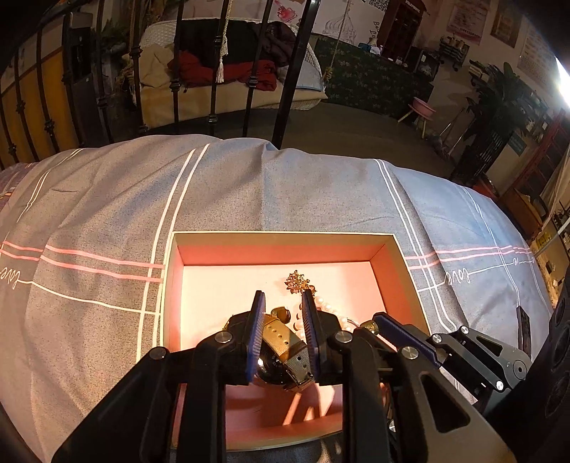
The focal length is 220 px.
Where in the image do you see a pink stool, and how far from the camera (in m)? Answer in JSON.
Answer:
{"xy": [422, 108], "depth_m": 1.853}

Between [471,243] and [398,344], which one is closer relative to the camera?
[398,344]

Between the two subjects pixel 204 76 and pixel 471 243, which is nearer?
pixel 471 243

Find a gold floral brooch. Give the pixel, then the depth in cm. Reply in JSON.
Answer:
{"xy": [297, 281], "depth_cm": 19.2}

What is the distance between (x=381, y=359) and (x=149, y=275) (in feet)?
0.603

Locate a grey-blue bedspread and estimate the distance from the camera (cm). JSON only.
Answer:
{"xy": [285, 188], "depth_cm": 25.5}

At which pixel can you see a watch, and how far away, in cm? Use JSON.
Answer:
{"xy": [281, 345], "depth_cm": 11.2}

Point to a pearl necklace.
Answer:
(329, 310)

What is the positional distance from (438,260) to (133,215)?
0.368m

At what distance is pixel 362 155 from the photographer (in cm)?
140.1

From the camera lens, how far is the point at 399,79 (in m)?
1.766

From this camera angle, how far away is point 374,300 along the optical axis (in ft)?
0.661

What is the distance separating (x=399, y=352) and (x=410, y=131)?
9.660 feet

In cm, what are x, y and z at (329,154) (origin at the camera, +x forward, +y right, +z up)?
(130.0, 28.7, 54.8)

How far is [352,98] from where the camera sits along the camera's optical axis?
190.8 centimetres

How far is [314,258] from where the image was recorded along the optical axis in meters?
0.203

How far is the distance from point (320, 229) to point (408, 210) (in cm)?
16.2

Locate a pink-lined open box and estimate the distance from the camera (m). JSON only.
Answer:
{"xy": [281, 249], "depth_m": 0.184}

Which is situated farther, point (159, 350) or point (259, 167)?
point (259, 167)

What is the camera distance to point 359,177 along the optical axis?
306 millimetres

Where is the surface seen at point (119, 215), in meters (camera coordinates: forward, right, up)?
(0.172, -0.165, 0.025)

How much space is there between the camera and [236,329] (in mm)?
86

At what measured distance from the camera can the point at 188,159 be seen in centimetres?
23.4
